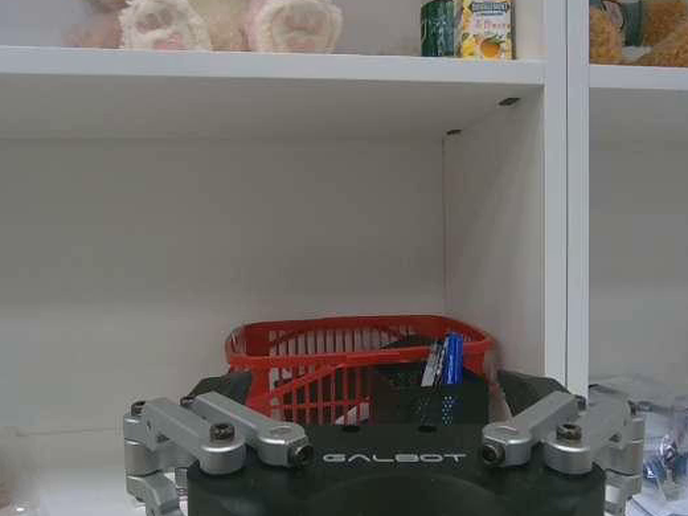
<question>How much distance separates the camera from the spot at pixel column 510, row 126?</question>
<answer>17.9 in</answer>
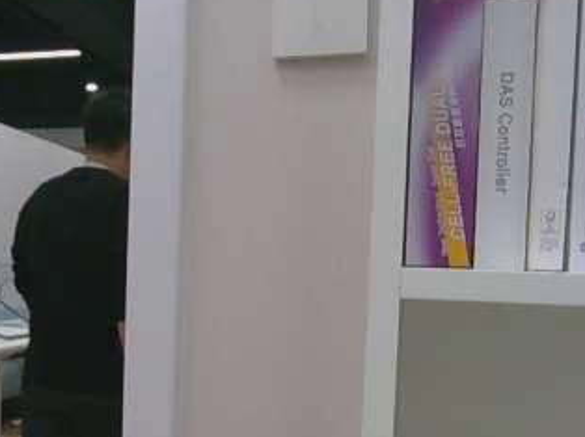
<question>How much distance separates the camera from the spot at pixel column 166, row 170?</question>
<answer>27.8 in</answer>
